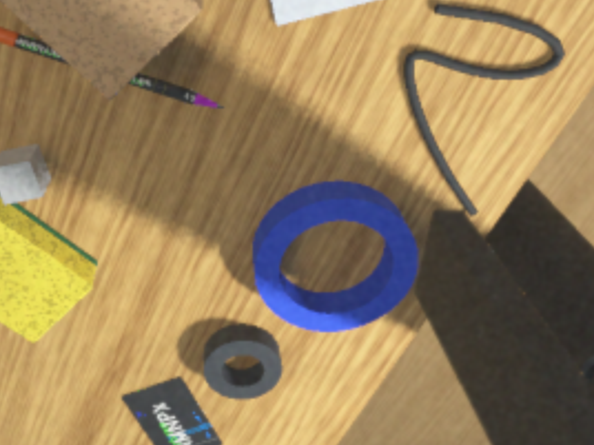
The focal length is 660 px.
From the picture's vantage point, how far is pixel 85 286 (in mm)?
426

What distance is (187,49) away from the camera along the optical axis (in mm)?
385

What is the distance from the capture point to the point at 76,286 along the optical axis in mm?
425

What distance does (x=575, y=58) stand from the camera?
424 millimetres

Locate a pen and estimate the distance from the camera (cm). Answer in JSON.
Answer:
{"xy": [138, 83], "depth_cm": 38.2}

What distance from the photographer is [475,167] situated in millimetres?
455

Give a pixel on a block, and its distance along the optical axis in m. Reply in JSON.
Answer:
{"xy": [21, 173], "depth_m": 0.383}

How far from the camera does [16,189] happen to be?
0.39 metres

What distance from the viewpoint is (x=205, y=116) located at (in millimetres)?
409

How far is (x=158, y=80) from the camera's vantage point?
15.20 inches
